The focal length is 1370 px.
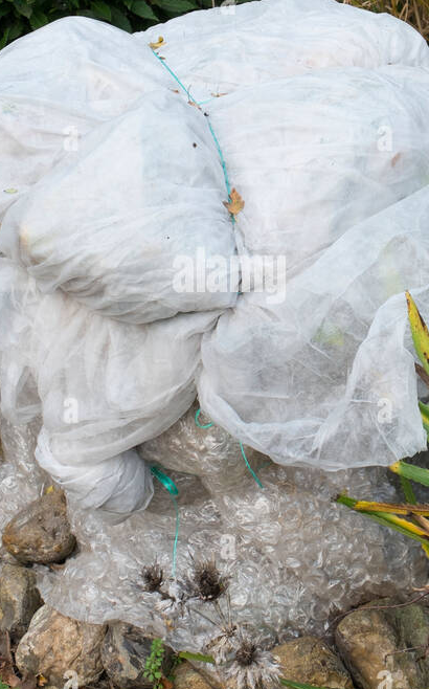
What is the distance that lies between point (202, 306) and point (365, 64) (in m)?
0.71

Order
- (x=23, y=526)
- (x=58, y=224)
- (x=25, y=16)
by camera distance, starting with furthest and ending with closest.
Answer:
(x=25, y=16) > (x=23, y=526) > (x=58, y=224)

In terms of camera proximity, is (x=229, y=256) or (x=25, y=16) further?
(x=25, y=16)

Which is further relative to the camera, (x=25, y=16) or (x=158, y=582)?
(x=25, y=16)

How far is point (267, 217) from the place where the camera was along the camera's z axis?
2.61 m

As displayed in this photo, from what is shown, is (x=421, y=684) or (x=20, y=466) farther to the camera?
(x=20, y=466)

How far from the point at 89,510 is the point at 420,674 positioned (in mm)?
787

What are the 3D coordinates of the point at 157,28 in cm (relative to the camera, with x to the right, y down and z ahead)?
(-14, -75, 324)

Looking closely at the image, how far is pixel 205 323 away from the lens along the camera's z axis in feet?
8.59

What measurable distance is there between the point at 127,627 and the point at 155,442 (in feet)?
1.48

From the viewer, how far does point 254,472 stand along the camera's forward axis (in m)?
2.83

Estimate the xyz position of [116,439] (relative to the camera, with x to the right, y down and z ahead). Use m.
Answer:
(-0.19, 0.19, 2.73)

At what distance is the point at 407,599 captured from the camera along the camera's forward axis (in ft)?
9.61

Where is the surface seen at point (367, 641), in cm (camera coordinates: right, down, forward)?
(32, 61, 282)

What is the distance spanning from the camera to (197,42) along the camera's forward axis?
302 centimetres

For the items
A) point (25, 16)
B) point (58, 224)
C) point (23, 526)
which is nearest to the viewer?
point (58, 224)

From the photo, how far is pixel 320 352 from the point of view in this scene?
2563mm

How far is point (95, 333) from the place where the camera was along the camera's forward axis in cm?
271

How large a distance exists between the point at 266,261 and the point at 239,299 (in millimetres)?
90

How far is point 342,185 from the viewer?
2597mm

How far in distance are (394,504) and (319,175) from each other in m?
0.64

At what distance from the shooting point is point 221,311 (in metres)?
2.62

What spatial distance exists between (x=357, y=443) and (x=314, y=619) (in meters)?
0.59
